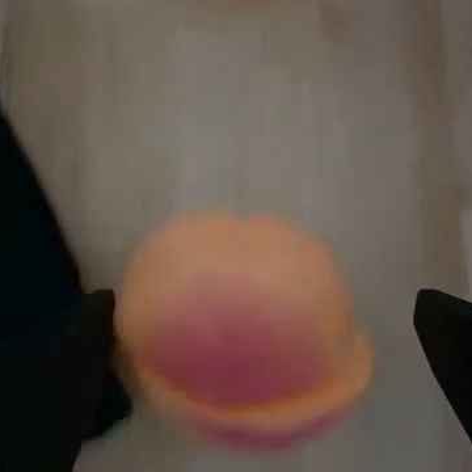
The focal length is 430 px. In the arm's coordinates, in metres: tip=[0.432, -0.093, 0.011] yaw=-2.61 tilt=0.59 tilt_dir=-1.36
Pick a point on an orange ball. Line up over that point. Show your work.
Orange ball: pixel (247, 348)
Spot straight below the gripper: (255, 316)
Error right in the picture ≈ -0.010 m
Error up in the picture ≈ -0.008 m
Picture right, in the arm's axes = (cos(yaw), sin(yaw)) = (cos(-2.61), sin(-2.61)) = (-0.862, -0.507)
Picture up, in the arm's axes = (-sin(yaw), cos(yaw)) = (0.507, -0.862)
Move = error right * picture right + error up * picture up = -0.010 * (-0.862, -0.507) + (-0.008) * (0.507, -0.862) = (0.005, 0.012) m
Goal = tip + move = (0.432, -0.093) + (0.005, 0.012) = (0.437, -0.081) m
Distance to move = sqrt(0.005^2 + 0.012^2) = 0.013 m
Lined up already (within 0.02 m)? 0.013 < 0.02, so yes
